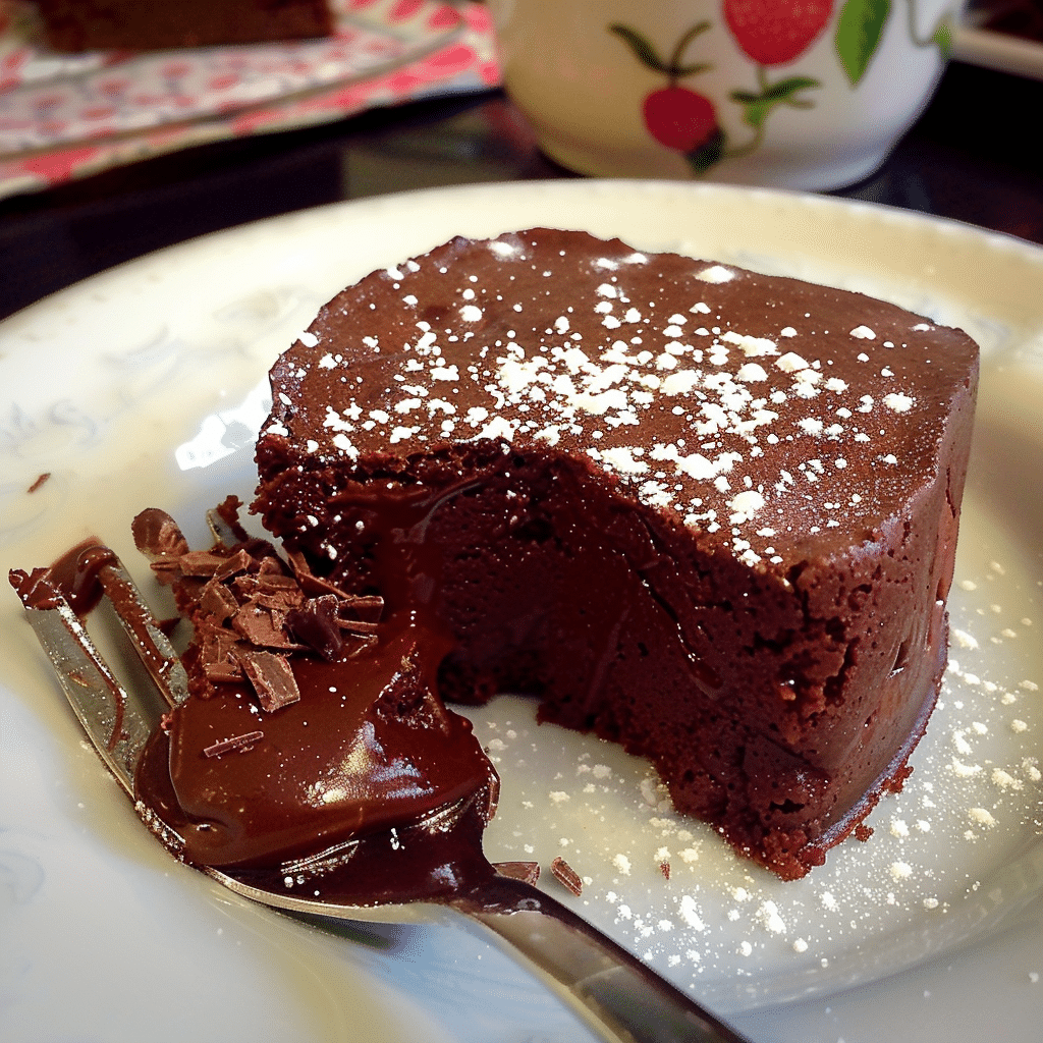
Can you estimate how long the chocolate lava cake @ (x=645, y=506) is in inches?
3.0 inches

Could you estimate how far the chocolate lava cake @ (x=645, y=506) is from the camera in inches?
5.8 inches

